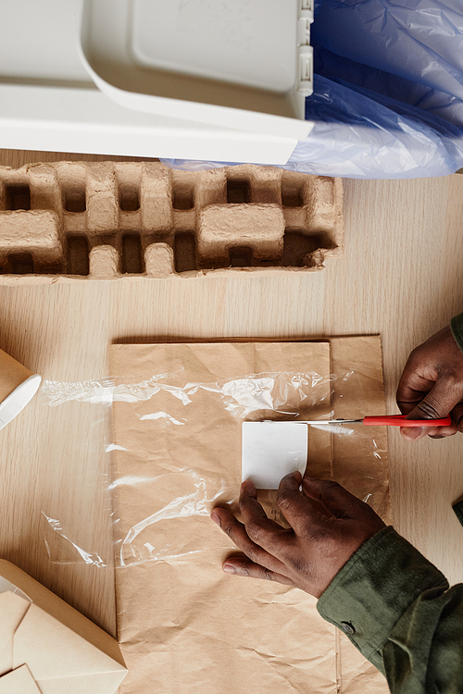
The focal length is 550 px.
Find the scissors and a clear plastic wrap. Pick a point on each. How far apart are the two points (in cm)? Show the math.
Scissors: at (388, 422), depth ≈ 50.0 cm
Clear plastic wrap: at (193, 454), depth ≈ 52.5 cm
Offset in the image plane ≈ 18.2 cm
Depth offset = 52.5 - 50.0 = 2.5 cm
Total distance = √(offset in the image plane² + depth offset²) = √(18.2² + 2.5²) = 18.4 cm
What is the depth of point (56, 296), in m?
0.529
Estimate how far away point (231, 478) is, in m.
0.527
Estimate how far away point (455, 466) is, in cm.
55.0
